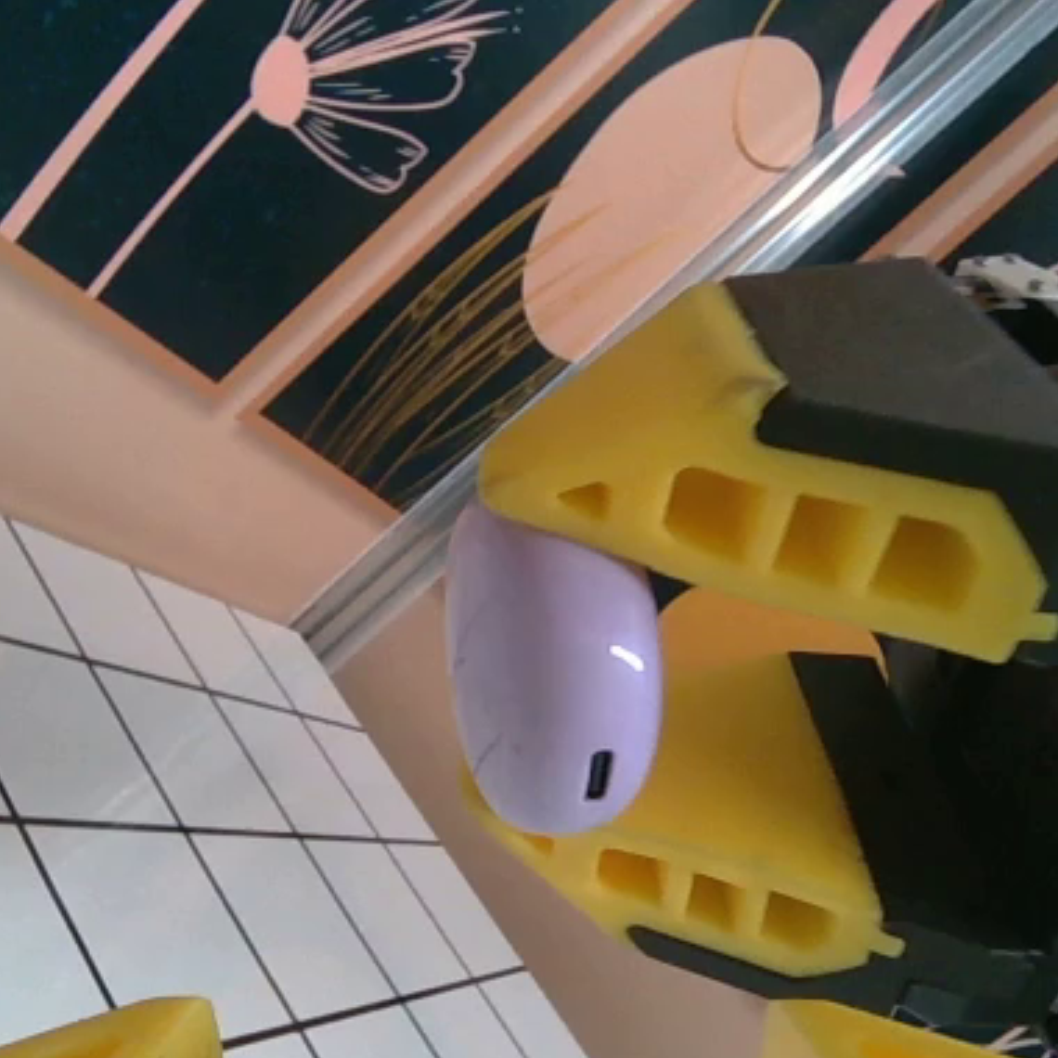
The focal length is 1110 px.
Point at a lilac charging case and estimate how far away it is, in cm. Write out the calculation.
Position in the image: (549, 616)
Edge pixels: (555, 538), (555, 833)
Apparent size = 833 - 538 = 295 px
Actual size ~ 3.7 cm
Depth = focal length * actual size / apparent size = 1110 * 3.7 / 295 = 13.9 cm
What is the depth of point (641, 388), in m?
0.13
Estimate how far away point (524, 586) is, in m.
0.13
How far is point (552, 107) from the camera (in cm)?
61.4
